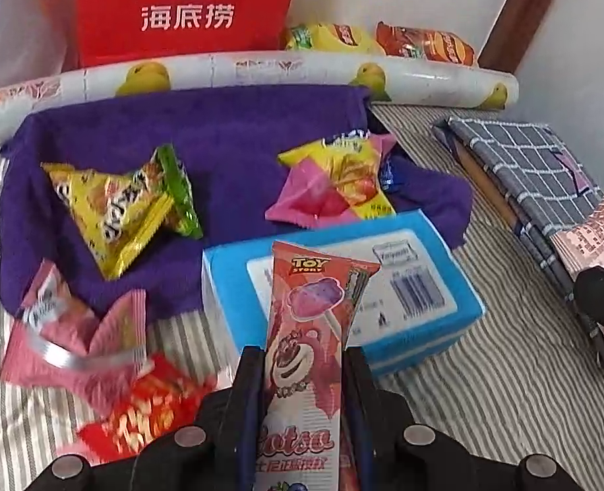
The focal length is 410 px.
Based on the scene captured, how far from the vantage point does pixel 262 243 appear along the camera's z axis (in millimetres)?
228

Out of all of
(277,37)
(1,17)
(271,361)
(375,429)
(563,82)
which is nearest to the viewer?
(375,429)

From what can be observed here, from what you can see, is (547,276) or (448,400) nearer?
(448,400)

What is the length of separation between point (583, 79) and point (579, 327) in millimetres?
473

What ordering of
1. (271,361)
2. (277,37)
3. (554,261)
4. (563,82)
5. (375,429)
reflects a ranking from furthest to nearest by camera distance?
(563,82) > (277,37) > (554,261) > (271,361) > (375,429)

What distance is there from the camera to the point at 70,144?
315mm

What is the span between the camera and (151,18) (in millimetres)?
340

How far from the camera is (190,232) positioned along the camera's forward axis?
27.7cm

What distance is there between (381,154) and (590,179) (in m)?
0.372

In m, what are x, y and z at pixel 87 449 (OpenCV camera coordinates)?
(-0.108, 0.101, 0.164)

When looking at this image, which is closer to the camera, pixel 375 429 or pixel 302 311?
pixel 375 429

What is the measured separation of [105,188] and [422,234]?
0.209 metres

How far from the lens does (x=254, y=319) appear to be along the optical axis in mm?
197

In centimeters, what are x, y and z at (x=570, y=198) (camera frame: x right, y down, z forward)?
(33.7, -6.1, 42.8)

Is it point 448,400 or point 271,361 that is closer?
point 271,361

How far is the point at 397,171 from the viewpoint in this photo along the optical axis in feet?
1.168

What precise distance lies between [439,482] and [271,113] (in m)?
0.384

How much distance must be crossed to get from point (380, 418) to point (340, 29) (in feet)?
1.732

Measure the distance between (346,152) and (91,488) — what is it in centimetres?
26.8

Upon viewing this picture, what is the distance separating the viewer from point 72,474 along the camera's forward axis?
2.36 inches

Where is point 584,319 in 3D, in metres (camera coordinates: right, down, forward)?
(0.271, 0.069, 0.315)

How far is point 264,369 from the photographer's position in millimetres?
106

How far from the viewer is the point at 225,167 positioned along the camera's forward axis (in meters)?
0.345
